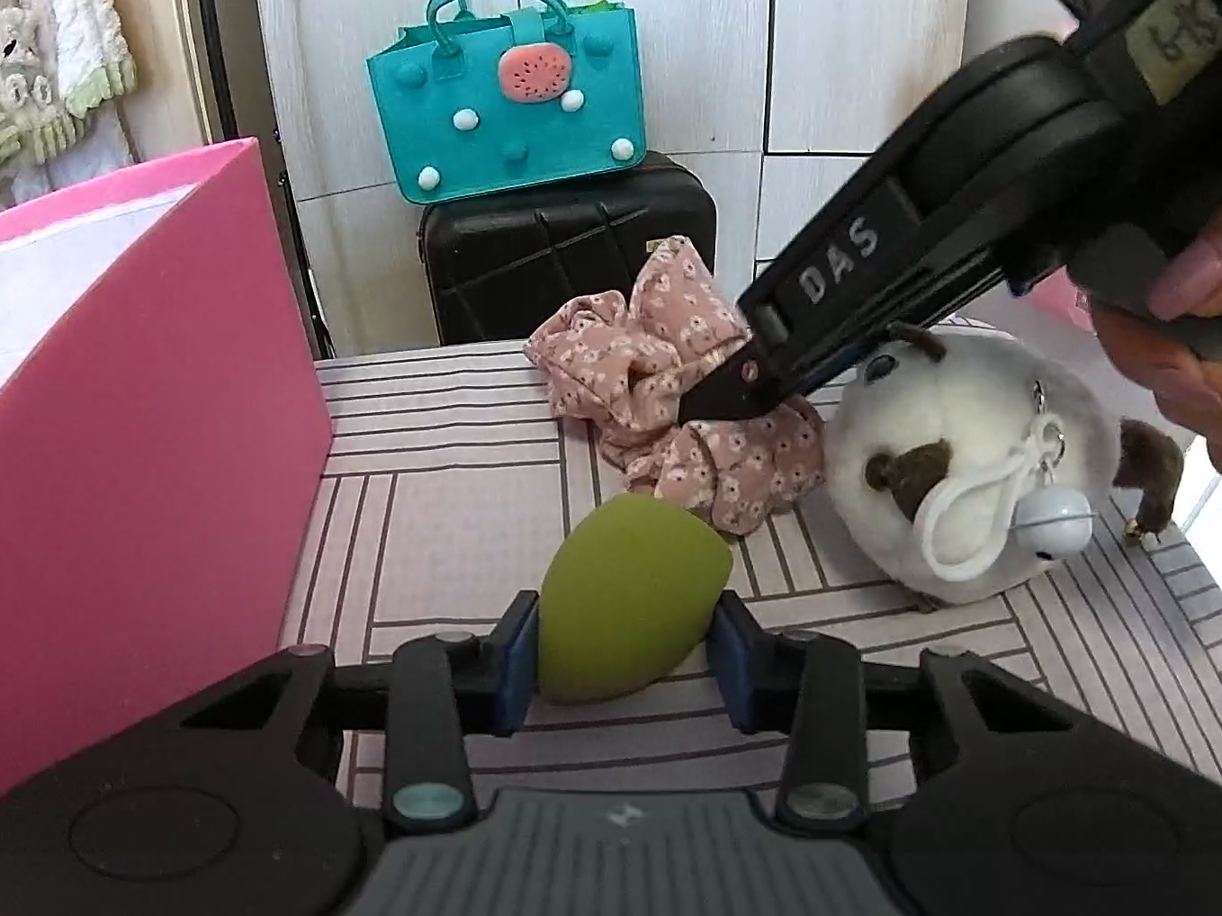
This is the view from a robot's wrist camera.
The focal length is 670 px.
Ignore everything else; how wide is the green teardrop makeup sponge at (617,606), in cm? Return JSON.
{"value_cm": 3.8}
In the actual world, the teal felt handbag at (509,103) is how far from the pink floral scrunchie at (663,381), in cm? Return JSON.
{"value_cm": 60.7}
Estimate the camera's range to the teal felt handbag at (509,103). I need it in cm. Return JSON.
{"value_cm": 66.5}
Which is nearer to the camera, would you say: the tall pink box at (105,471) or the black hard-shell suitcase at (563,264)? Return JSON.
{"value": "tall pink box"}
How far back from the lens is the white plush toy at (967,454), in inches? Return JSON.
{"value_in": 5.4}
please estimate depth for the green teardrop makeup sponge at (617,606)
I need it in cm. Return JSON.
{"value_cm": 14.1}
